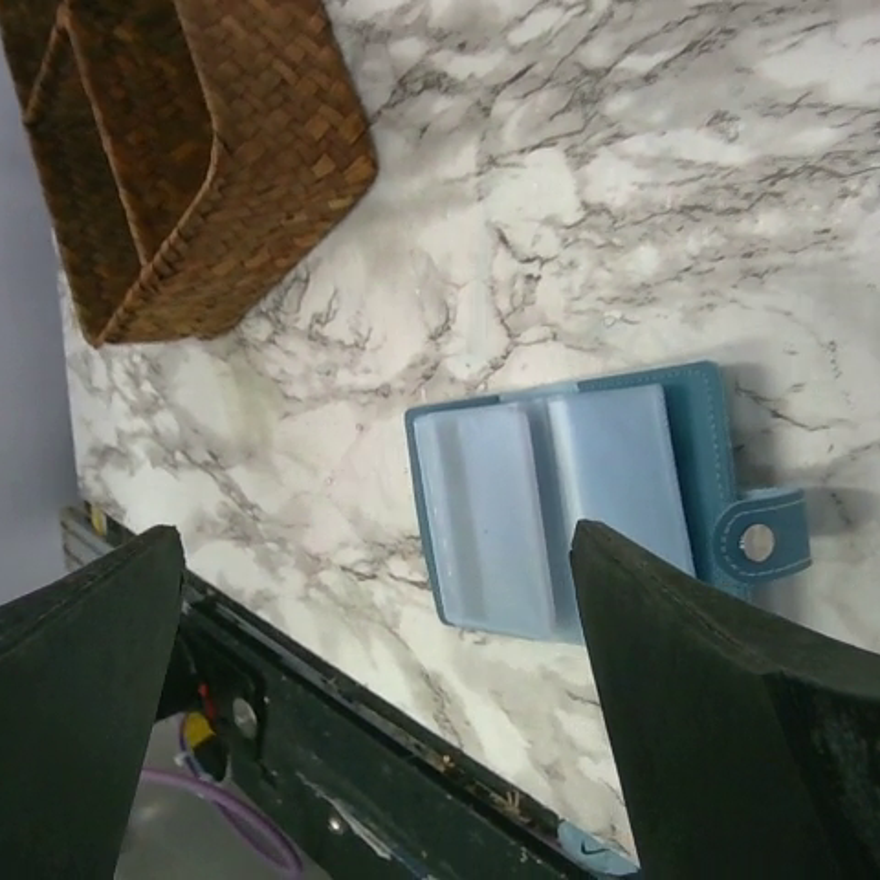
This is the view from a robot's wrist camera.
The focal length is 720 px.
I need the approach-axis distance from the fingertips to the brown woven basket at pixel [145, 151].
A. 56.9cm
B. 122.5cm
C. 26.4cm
C. 26.4cm
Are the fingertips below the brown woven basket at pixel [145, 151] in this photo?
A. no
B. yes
B. yes
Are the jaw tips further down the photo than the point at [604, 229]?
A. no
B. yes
B. yes
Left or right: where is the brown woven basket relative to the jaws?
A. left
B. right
A. left
